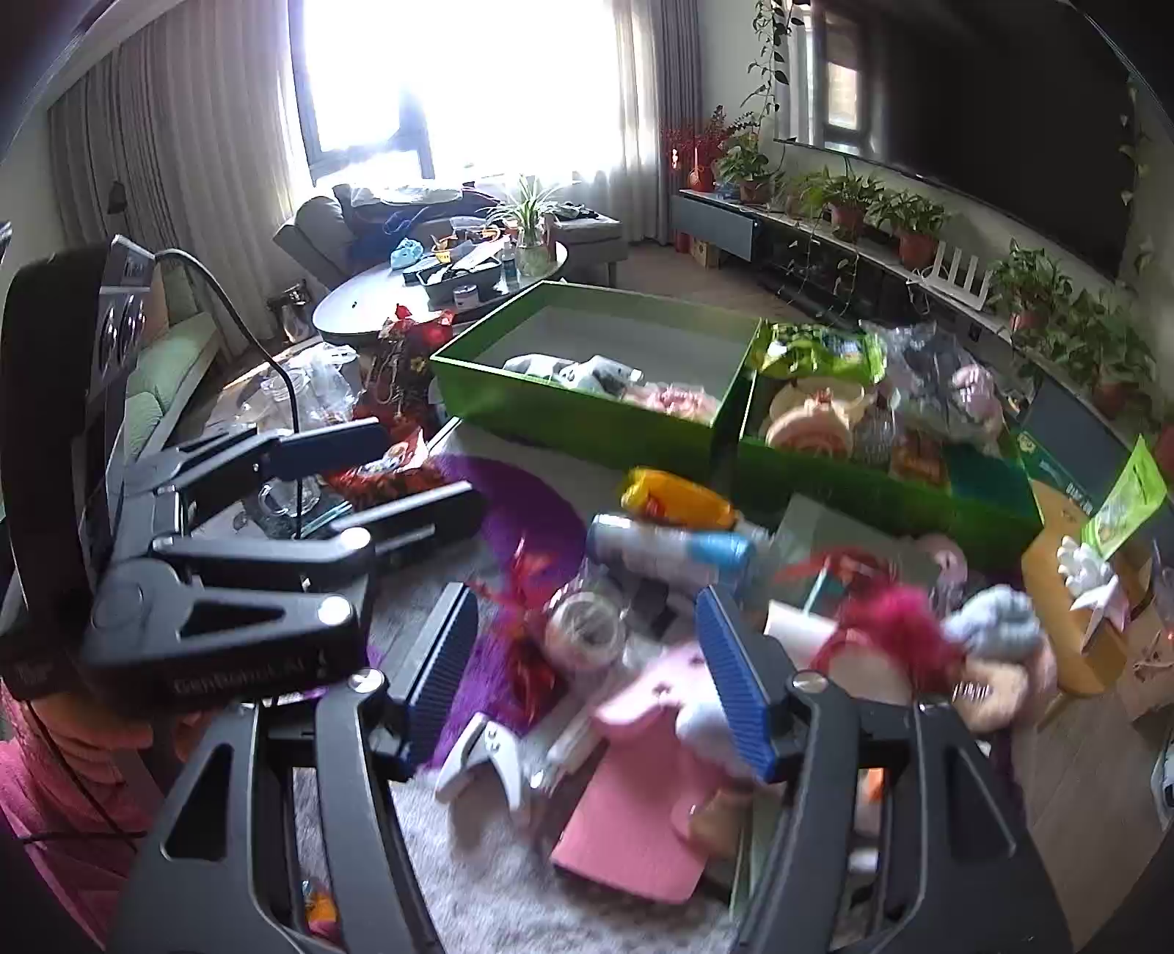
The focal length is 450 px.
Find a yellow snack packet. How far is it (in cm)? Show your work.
Location: (676, 503)
Opposite edges: (624, 486), (737, 521)
Size in pixels = √((737 − 624)² + (521 − 486)²) = 118 px
Physical size ≈ 7.6 cm
Distance = focal length × physical size ÷ size in pixels = 450 × 7.6 ÷ 118 = 29.0 cm
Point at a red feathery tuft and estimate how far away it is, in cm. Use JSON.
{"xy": [899, 632], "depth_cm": 18.0}
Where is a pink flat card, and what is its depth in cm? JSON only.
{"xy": [639, 800], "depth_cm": 18.6}
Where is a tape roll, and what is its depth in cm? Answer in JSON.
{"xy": [584, 632], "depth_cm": 23.2}
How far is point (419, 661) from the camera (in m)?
0.08
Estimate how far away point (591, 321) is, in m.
0.52
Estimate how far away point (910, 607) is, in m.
0.18
